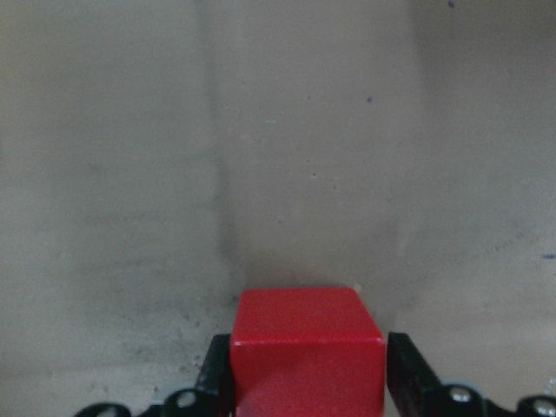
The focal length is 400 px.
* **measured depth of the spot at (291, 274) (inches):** 7
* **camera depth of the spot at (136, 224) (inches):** 7
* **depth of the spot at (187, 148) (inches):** 6
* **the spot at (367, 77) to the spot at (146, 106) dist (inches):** 4
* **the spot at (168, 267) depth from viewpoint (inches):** 7
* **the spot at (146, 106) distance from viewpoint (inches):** 6
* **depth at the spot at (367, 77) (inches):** 6
